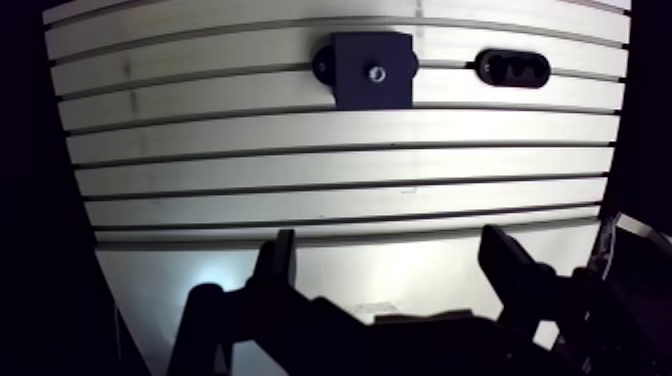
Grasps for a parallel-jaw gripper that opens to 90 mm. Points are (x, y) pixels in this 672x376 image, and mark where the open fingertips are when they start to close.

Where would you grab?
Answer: [[513, 94], [517, 45]]

